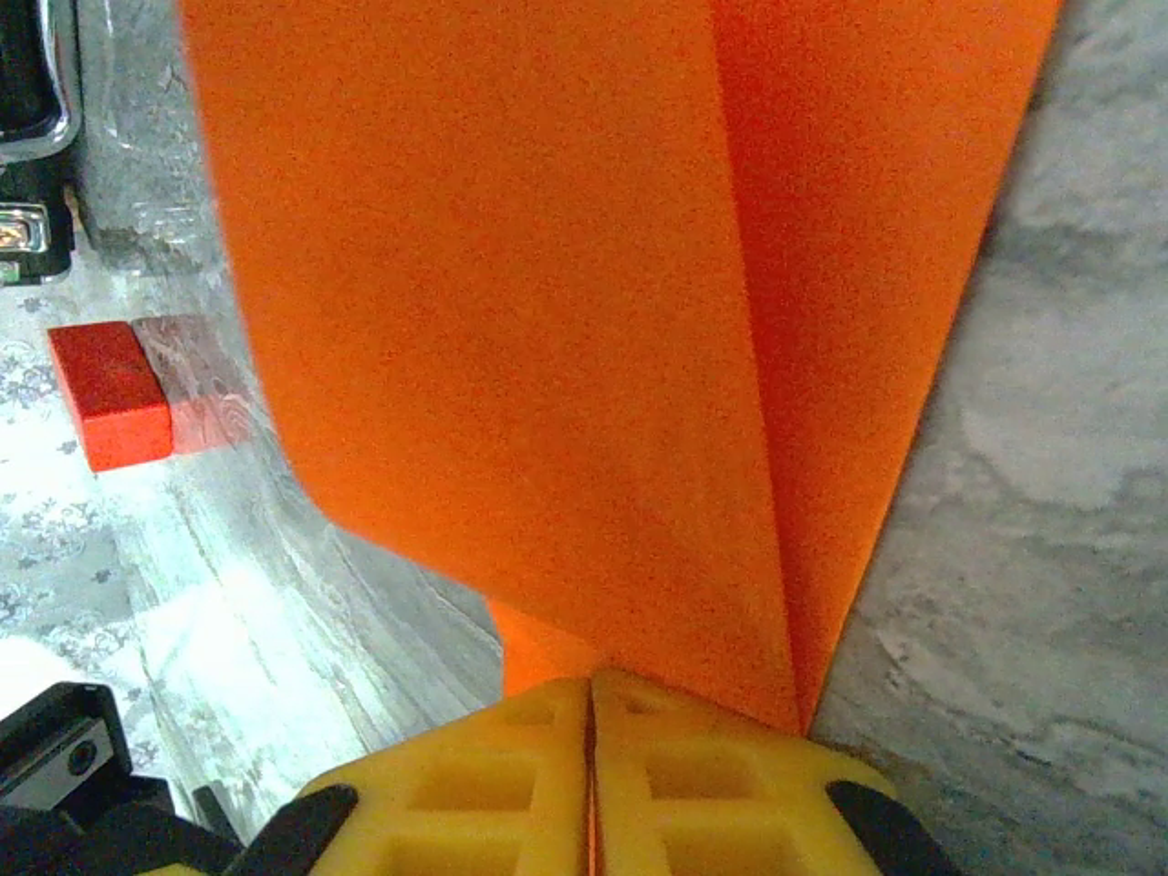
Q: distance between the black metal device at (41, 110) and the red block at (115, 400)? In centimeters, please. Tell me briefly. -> Somewhere around 11.8 cm.
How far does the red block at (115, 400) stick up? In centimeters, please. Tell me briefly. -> Its top is 2.8 cm up.
